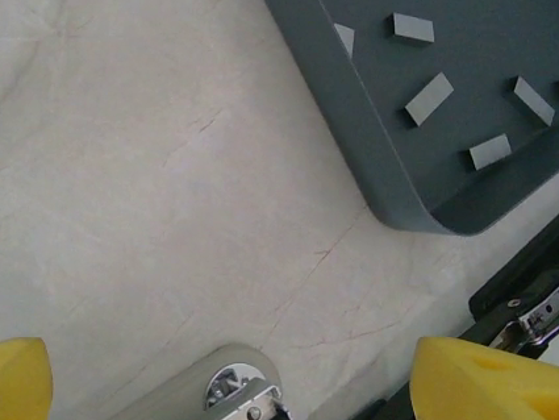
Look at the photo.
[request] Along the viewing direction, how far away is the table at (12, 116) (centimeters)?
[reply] 18.4 cm
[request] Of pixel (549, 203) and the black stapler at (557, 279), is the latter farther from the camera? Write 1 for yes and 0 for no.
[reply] 0
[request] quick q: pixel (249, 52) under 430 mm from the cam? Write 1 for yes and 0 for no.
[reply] 1
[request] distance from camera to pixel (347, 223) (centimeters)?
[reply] 25.1 cm
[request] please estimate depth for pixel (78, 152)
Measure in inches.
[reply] 7.6 in
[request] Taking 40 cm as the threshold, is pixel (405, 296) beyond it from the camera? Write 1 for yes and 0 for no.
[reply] 0
